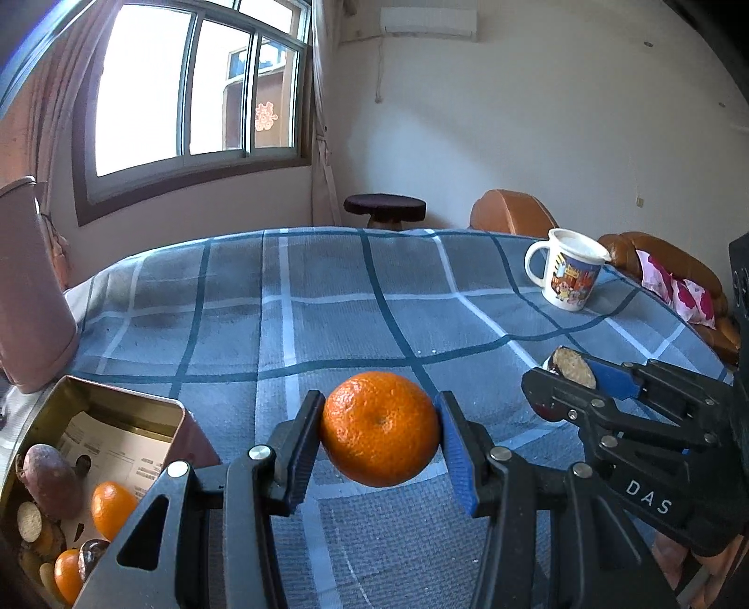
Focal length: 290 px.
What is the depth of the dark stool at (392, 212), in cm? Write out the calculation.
True size ≈ 58.8 cm
Endpoints: (343, 206), (425, 216)
Apparent size = √((425 − 343)² + (216 − 206)²) = 83 px
Depth = focal length × true size ÷ apparent size = 290 × 58.8 ÷ 83 = 205.4 cm
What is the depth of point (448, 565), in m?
0.104
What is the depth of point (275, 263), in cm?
32.1
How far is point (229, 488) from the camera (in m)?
0.058
